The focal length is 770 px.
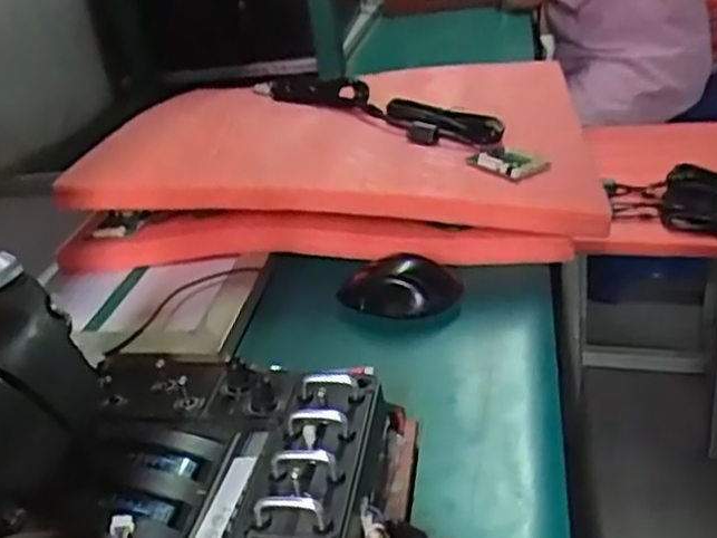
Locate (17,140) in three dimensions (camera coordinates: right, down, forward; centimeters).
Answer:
(-54.7, -20.7, 120.3)

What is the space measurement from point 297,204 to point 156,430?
0.996 feet

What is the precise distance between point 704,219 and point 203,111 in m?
0.787

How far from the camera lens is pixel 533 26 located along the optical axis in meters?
1.958

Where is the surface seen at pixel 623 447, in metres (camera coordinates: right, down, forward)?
(0.555, 0.373, 1.644)

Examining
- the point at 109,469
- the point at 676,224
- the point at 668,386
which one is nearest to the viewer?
the point at 109,469

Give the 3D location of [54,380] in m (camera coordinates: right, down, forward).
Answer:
(-0.157, 0.057, 0.389)

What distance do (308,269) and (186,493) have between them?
1.120 feet

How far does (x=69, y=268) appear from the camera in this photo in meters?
0.751

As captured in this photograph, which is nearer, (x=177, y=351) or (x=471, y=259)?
(x=177, y=351)

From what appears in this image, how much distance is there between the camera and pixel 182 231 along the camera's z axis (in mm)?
734

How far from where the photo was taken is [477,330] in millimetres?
618

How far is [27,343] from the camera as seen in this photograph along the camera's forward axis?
1.276ft

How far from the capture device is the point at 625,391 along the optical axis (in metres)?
1.639

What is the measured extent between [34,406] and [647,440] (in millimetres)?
1513

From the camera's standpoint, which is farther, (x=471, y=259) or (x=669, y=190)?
(x=669, y=190)

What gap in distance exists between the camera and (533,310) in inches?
25.63

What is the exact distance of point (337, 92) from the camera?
35.88 inches

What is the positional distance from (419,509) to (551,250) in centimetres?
31.2

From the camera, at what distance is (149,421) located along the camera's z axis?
433 mm

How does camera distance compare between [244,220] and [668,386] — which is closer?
[244,220]

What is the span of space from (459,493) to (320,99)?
23.06 inches

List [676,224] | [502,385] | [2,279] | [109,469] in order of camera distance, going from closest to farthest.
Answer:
[109,469] < [2,279] < [502,385] < [676,224]
